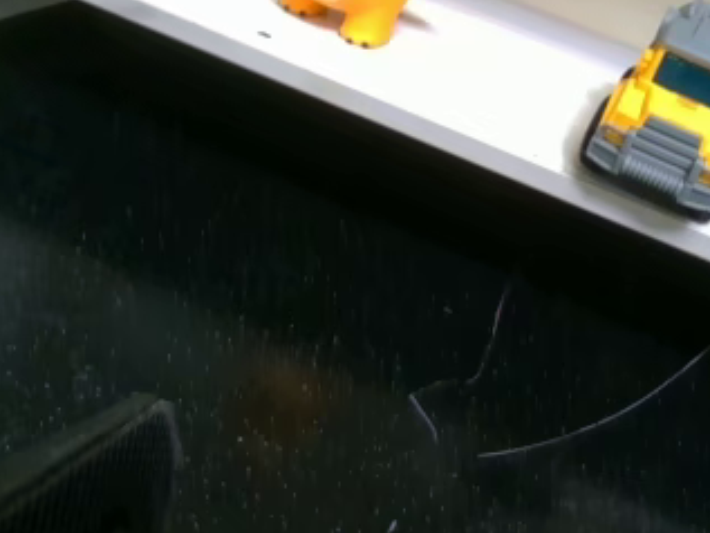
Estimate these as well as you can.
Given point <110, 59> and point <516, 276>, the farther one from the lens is point <110, 59>.
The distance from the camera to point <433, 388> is 32 centimeters.
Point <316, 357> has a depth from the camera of 32 centimeters.
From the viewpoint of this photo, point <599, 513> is 28 centimeters away.
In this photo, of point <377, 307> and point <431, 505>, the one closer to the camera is point <431, 505>.
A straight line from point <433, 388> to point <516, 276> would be 10 centimeters long.
